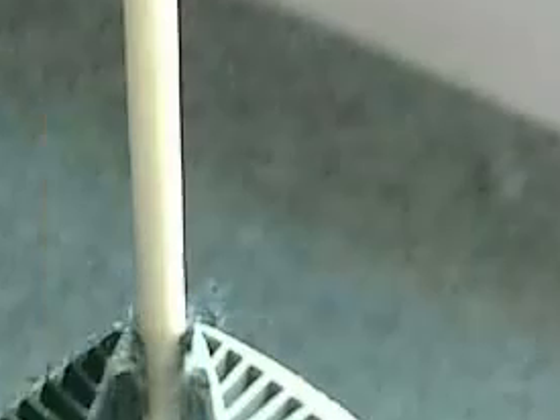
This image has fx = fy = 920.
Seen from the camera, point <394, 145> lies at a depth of 17 inches.
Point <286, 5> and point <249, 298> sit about 6 inches from each other.
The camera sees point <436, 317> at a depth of 16 inches.
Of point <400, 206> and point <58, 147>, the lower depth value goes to point <58, 147>.
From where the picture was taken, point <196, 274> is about 14 inches away.
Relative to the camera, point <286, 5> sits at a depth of 17 inches.
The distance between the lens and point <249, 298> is 14 inches.
